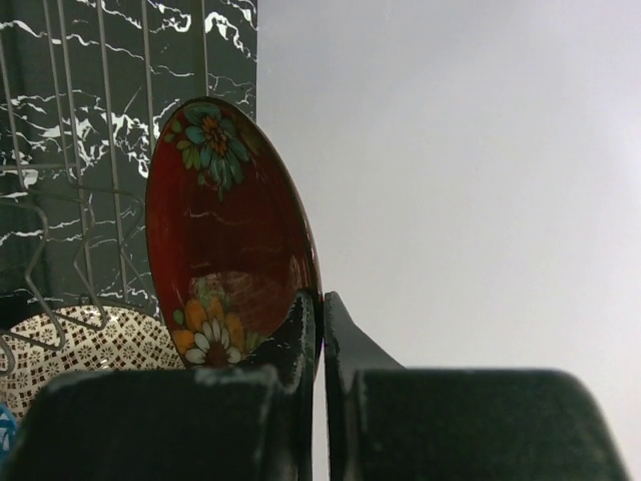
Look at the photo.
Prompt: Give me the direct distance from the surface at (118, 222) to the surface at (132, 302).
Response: about 0.080 m

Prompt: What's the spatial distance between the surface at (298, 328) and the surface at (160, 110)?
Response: about 0.348 m

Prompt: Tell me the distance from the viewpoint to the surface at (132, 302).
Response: about 0.375 m

